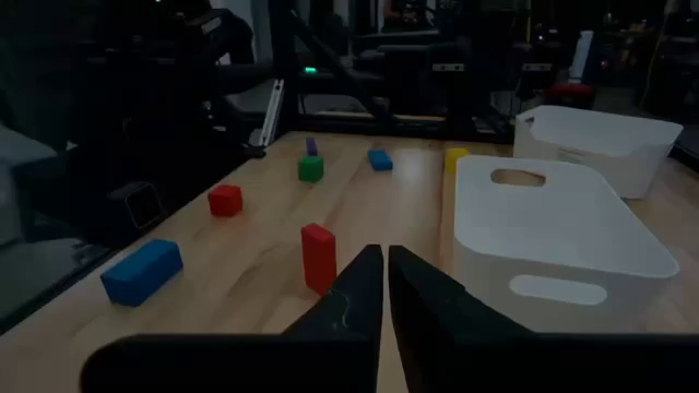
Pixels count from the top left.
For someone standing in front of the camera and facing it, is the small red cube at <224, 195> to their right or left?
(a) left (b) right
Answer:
b
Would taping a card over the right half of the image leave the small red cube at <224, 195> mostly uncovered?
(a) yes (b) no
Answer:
a
